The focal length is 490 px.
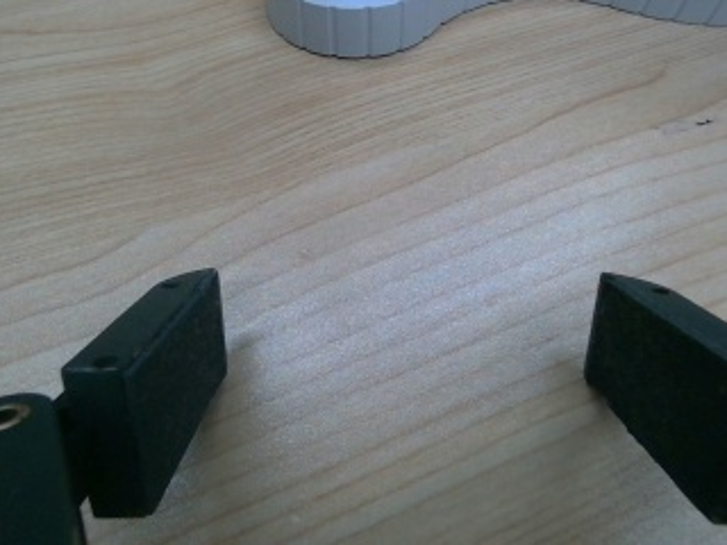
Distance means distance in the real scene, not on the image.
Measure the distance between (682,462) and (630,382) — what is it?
1.5cm

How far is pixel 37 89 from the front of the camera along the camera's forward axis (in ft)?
0.584

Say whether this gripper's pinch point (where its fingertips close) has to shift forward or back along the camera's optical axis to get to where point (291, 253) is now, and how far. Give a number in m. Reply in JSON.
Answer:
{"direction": "forward", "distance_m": 0.032}

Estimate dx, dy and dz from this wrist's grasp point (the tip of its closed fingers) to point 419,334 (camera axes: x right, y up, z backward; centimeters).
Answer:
(0.7, -1.0, -2.2)

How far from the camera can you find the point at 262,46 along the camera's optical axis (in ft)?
0.636

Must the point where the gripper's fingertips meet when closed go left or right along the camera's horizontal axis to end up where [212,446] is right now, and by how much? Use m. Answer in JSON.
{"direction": "left", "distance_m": 0.045}

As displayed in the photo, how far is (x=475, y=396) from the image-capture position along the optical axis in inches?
5.01

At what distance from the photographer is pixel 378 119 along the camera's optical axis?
0.176 meters

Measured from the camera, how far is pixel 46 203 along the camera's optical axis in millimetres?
153

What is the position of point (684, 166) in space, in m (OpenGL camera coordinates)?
(0.110, 0.036, -0.169)

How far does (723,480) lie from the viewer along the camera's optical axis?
72 mm

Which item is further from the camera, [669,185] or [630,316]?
[669,185]

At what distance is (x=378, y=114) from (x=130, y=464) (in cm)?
14.4

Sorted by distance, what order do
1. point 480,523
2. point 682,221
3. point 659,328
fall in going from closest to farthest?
point 659,328 < point 480,523 < point 682,221

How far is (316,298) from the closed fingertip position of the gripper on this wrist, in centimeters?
3.4

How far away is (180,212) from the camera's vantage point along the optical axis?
152 mm

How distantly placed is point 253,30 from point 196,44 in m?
0.023

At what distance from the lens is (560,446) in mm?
122

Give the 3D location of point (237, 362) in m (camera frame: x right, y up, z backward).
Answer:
(-0.033, -0.024, -0.130)

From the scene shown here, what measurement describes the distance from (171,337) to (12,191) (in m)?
0.120

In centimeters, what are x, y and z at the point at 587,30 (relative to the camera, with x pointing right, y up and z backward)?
(9.5, 10.3, -20.9)

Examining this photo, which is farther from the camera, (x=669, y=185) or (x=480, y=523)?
(x=669, y=185)

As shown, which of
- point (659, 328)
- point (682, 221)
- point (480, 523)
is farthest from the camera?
point (682, 221)

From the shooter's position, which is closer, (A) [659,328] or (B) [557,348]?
(A) [659,328]

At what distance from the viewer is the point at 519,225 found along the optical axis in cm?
15.5

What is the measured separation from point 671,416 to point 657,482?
3.0 centimetres

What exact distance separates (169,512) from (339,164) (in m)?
0.111
